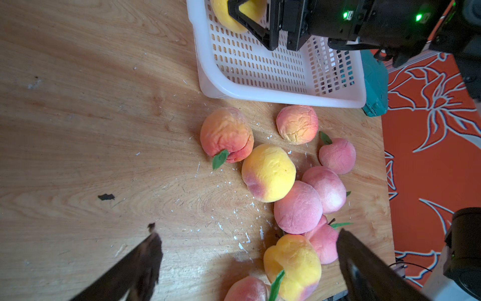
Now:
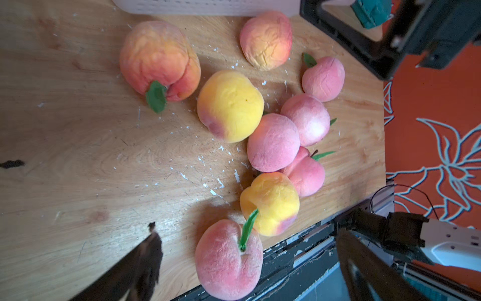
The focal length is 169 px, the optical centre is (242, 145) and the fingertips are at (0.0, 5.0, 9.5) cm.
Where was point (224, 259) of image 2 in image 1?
out of view
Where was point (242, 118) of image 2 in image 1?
[280, 184]
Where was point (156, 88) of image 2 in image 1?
[222, 153]
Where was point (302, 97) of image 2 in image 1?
[322, 170]
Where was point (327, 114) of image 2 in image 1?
[344, 187]
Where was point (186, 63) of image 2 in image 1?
[247, 139]
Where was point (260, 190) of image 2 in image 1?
[287, 251]
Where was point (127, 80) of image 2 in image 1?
[203, 145]
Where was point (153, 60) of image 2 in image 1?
[229, 136]
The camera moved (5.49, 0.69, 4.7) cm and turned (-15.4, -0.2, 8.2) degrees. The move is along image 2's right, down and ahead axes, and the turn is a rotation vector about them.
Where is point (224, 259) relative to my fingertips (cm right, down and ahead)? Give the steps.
In image 1: out of view, so can't triangulate
Estimated depth ≈ 17.5 cm
Right of the camera ≈ -1.9 cm
Down from the camera ≈ 11.1 cm
From the fingertips = (right, down, depth) − fingertips = (-1.9, 11.1, 17.5) − (0.0, 5.0, 9.5) = (-1.9, 6.1, 8.0) cm
Between the fingers? no
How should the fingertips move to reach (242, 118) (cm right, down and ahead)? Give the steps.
In image 1: (280, 184)
Lens distortion: small
Without the rotation = (280, 184) rotated by (15.4, 0.2, -8.2) degrees = (282, 132)
Disparity in x = 282 − 242 = 40 px
Pixels from centre = 282 − 242 = 40 px
Depth = (focal length × move right − pixels from centre × move ahead) ÷ disparity = (169 × 5.49 − 40 × 4.7) ÷ 40 = (927.81 − 188) ÷ 40 = 739.81 ÷ 40 = 18.5 cm
Right of the camera ≈ 0.0 cm
Down from the camera ≈ -2.8 cm
From the fingertips = (right, down, depth) − fingertips = (0.0, -2.8, 18.5) − (0.0, 5.0, 9.5) = (0.0, -7.8, 9.0) cm
Between the fingers? no
